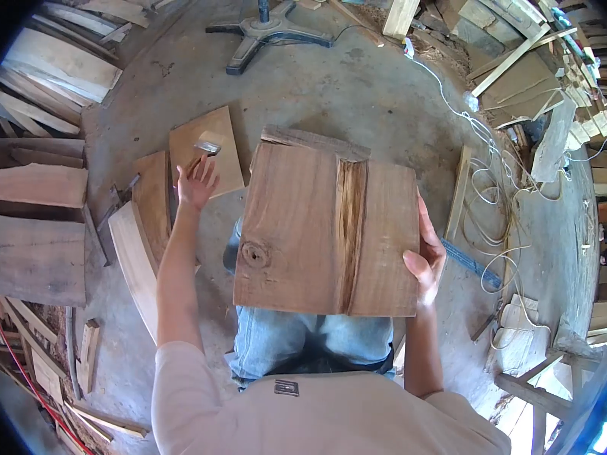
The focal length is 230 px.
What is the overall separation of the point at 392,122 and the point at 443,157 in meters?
0.244

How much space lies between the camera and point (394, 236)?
24.3cm

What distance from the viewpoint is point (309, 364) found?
373 mm

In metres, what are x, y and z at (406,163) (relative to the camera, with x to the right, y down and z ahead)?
(0.365, -0.232, 0.751)

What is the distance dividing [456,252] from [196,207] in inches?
32.31

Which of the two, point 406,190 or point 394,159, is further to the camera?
point 394,159

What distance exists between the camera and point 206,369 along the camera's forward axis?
0.212m

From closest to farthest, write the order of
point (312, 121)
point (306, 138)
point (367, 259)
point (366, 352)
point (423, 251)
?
point (367, 259) < point (423, 251) < point (366, 352) < point (306, 138) < point (312, 121)

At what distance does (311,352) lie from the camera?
1.314ft

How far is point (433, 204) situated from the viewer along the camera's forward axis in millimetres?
760

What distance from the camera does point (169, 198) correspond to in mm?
653

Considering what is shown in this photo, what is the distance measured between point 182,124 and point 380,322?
85.5 centimetres

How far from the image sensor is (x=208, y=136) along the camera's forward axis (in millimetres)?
530

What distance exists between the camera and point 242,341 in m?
0.355

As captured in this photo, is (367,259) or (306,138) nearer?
(367,259)

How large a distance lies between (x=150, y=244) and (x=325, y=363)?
0.604 meters

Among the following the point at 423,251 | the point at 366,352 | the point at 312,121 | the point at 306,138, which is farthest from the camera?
the point at 312,121

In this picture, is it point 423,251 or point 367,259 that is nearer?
point 367,259

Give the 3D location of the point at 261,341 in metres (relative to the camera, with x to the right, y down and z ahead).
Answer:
(-0.064, 0.168, 0.312)

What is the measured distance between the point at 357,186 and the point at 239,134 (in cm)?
60.6

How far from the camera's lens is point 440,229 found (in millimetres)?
747

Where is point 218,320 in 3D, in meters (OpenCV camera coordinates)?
(-0.274, 0.293, 0.670)

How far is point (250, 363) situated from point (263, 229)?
0.254 metres
